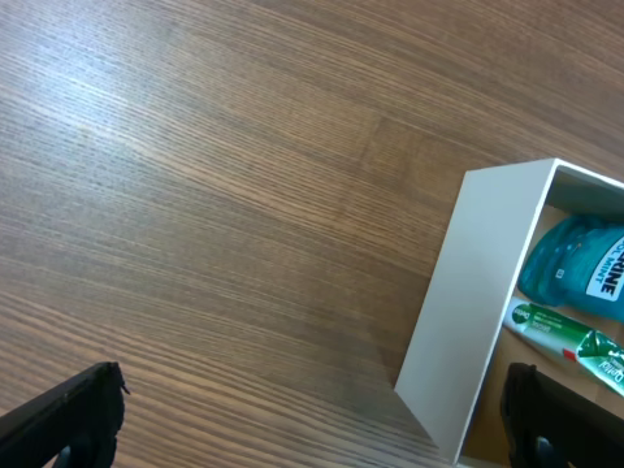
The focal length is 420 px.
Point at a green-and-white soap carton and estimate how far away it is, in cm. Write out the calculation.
Pixel: (564, 337)
Opposite edges: (569, 359), (588, 326)
Apparent span = √((588 − 569)² + (359 − 326)²) = 38 px
Physical span ≈ 2.3 cm
Depth = focal length × physical span ÷ apparent span = 420 × 2.3 ÷ 38 = 25.4 cm
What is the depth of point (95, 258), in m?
0.299
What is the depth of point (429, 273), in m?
0.336
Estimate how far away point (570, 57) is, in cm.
34.4
